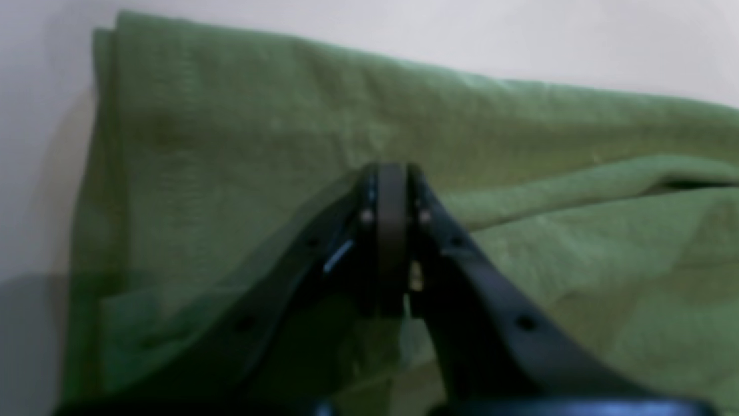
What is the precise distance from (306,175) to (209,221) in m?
0.030

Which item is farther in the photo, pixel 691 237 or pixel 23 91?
pixel 691 237

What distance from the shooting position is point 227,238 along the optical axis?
0.106m

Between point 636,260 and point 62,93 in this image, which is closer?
point 62,93

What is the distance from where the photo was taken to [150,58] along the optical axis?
0.101m

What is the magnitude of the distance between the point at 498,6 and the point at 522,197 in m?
0.072

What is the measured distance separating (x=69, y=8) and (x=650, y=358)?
0.766ft

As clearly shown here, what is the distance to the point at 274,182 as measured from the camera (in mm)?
110

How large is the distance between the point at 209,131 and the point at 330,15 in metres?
0.054

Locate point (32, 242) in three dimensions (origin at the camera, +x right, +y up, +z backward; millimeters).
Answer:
(-85, -9, -95)

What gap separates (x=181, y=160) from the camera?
0.101m

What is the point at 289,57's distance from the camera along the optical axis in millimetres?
113

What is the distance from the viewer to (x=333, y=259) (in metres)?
0.083

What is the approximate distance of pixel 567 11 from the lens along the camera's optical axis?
14.0 centimetres

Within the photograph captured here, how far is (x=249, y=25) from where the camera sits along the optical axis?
11.0 cm

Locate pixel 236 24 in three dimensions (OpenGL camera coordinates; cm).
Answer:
(-3.9, 5.5, -11.0)

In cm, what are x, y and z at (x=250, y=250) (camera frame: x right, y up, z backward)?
(-3.4, -1.2, -10.7)

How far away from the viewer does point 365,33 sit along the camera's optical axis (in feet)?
0.391

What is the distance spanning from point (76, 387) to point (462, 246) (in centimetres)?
10.2

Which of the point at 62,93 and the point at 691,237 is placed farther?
the point at 691,237

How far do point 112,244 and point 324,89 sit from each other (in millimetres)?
72
